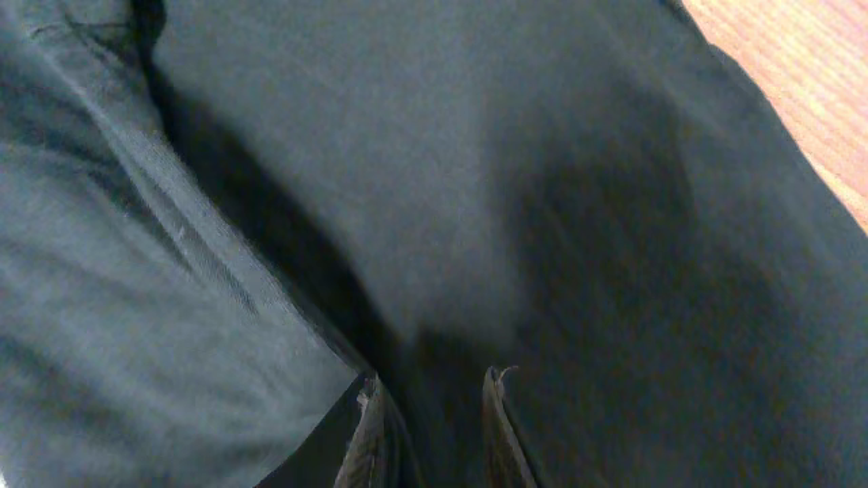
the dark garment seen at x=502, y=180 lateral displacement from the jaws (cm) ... 2.4 right
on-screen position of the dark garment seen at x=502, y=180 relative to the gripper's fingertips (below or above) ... above
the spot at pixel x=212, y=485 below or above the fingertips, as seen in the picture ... below
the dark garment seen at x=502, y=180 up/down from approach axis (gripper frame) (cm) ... 2.9 up
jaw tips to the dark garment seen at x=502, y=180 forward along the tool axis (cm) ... 7.0
